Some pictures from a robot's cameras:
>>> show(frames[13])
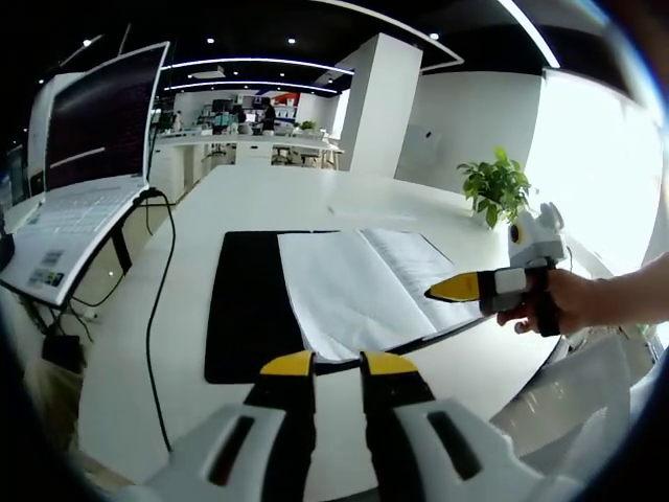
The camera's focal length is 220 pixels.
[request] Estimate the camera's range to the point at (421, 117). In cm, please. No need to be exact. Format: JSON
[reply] {"value_cm": 311}
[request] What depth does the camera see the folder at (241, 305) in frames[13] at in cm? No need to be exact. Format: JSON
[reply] {"value_cm": 27}
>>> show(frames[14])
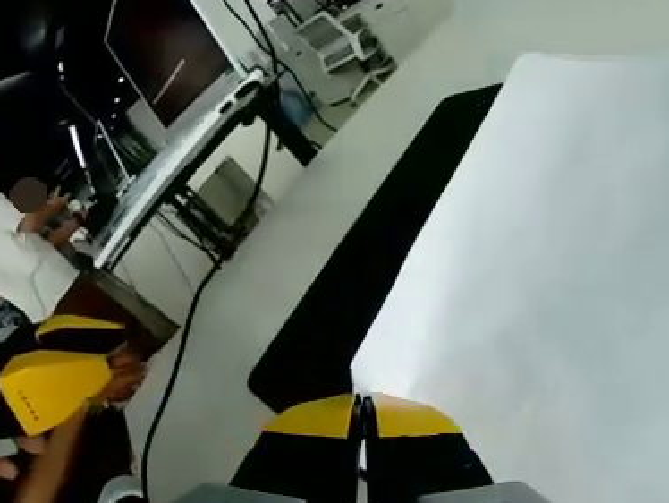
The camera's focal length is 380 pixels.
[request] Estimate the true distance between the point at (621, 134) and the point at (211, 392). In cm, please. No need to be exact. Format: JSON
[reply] {"value_cm": 32}
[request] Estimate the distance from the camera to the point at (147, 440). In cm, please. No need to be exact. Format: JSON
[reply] {"value_cm": 27}
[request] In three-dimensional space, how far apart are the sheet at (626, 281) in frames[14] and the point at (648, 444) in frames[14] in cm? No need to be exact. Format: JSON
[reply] {"value_cm": 7}
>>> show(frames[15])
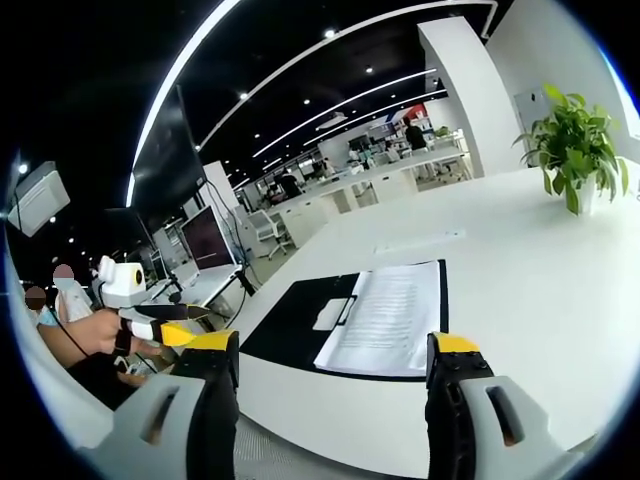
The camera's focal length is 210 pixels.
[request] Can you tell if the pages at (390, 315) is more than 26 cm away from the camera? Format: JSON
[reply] {"value": true}
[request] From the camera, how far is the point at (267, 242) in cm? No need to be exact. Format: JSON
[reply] {"value_cm": 360}
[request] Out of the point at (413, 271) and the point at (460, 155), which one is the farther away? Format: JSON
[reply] {"value": "point at (460, 155)"}
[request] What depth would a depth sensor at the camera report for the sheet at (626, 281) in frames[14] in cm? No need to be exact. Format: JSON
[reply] {"value_cm": 12}
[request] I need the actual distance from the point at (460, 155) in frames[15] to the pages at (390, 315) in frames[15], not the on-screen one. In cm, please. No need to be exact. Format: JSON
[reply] {"value_cm": 234}
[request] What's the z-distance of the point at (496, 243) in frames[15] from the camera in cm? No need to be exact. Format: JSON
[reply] {"value_cm": 41}
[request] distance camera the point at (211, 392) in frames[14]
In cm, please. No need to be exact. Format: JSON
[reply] {"value_cm": 26}
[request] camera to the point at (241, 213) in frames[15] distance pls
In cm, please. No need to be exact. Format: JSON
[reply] {"value_cm": 365}
